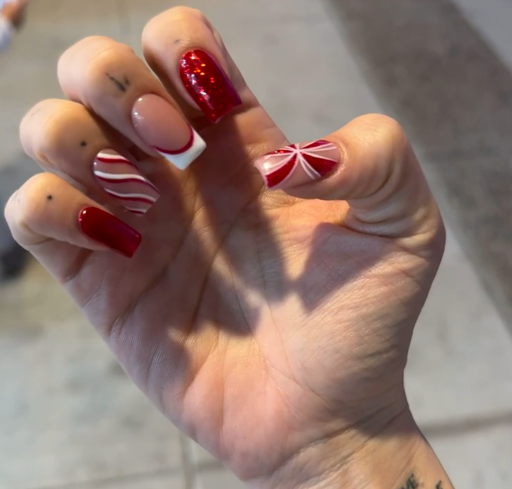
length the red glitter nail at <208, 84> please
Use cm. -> 1.9 centimeters
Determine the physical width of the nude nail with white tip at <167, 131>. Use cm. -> 1.1 centimeters
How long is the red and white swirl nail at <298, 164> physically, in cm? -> 2.0 centimeters
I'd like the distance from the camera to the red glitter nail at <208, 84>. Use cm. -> 22.3 centimeters
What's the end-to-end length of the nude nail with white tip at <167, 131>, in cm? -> 2.1 centimeters
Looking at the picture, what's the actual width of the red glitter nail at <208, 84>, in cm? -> 1.1 centimeters
